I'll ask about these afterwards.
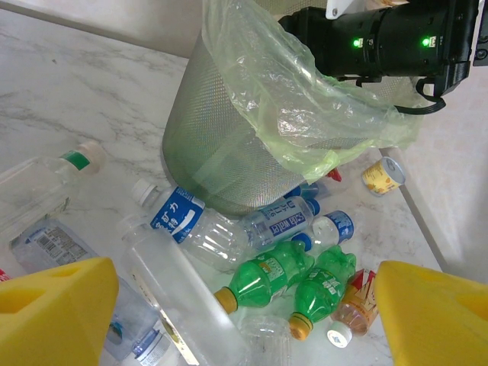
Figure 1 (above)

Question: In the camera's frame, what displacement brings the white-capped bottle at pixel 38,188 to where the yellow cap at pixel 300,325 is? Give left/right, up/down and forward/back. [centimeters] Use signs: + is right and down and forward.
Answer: 29.1, 18.0, 7.5

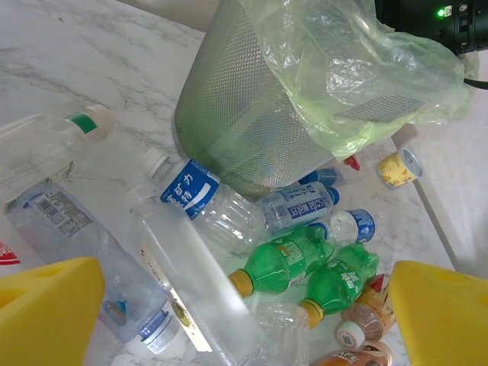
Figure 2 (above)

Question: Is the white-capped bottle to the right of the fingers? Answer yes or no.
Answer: No.

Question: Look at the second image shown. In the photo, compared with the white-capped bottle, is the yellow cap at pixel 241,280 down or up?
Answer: down

